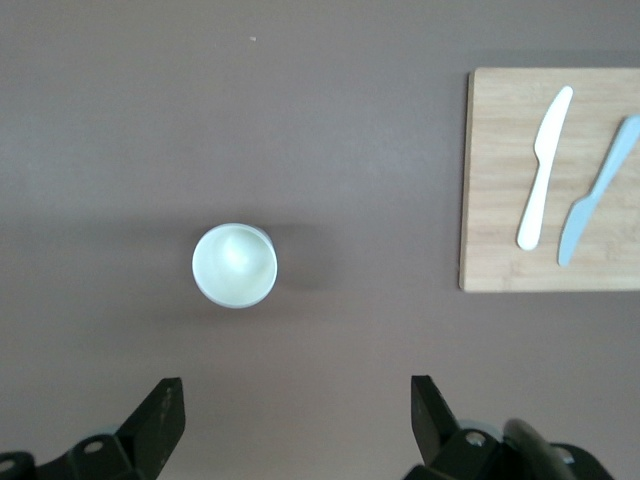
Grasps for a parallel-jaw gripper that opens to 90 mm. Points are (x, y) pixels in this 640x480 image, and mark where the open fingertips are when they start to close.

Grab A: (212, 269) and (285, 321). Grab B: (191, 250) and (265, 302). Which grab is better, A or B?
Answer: B

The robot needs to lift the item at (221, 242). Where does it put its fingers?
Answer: [[209, 227], [275, 287]]

